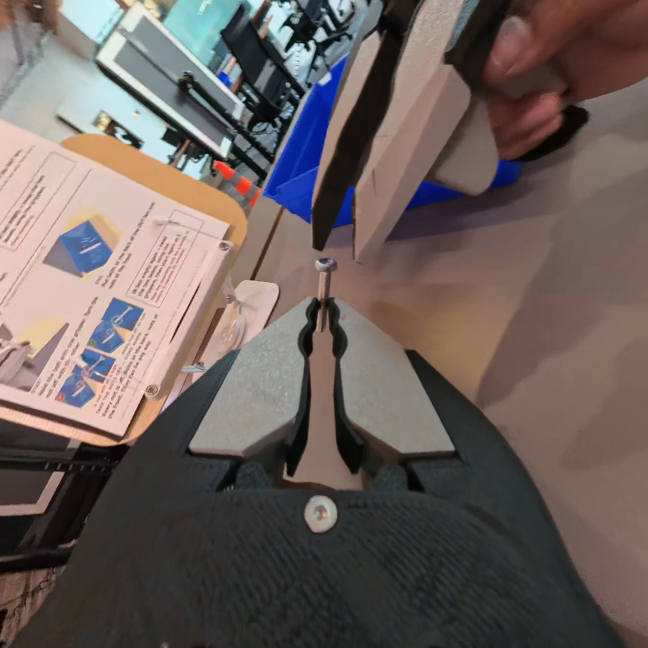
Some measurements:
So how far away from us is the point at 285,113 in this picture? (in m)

3.357

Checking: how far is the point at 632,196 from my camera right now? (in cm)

18.4

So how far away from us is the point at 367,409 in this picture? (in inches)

2.9

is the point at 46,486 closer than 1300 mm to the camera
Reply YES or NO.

YES

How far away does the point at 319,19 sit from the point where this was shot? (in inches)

114.5

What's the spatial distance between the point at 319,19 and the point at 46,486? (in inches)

170.6

